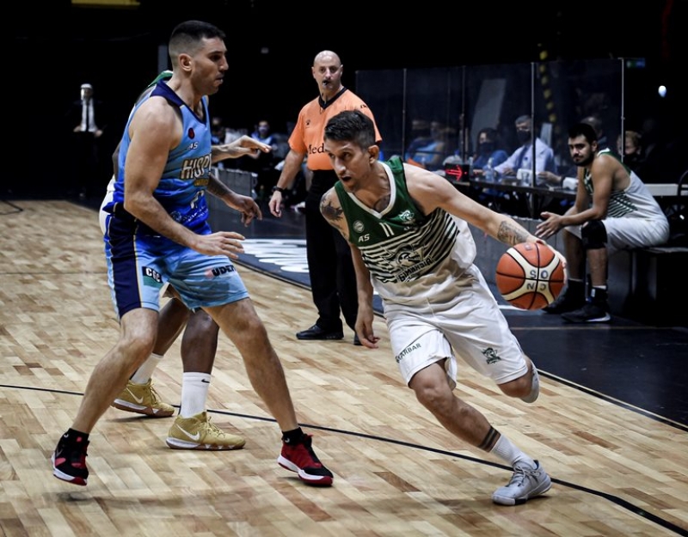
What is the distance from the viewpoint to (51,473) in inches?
181

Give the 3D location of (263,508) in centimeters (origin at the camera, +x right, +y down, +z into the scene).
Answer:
(-28, 84, 423)

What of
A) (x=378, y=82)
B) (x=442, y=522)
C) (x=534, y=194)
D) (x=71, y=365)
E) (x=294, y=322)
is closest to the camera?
(x=442, y=522)

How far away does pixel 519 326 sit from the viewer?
322 inches

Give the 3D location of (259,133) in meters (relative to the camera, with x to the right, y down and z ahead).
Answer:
(-1.31, -2.08, 18.56)

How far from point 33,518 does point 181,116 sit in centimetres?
156

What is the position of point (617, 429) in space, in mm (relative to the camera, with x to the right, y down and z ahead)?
(1237, 729, 5457)

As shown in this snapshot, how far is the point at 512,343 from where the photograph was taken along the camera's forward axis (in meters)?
4.40

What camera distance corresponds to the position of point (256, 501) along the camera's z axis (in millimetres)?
4312

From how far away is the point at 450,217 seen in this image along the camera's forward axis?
14.7 ft

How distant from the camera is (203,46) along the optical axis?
15.0 ft

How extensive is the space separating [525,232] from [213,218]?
11.8 m

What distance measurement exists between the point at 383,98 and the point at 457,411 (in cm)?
903

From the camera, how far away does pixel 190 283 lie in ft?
15.3

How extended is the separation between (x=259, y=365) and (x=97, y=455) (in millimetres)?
829

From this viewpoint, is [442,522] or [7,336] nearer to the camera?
[442,522]

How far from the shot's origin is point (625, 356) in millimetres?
7141

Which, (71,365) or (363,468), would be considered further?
(71,365)

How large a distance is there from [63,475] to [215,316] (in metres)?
0.83

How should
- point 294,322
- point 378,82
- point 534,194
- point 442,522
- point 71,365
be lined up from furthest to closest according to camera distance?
point 378,82
point 534,194
point 294,322
point 71,365
point 442,522

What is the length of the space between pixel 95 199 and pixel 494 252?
10955mm

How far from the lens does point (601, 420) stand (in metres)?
5.62

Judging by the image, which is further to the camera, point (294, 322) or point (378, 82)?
point (378, 82)
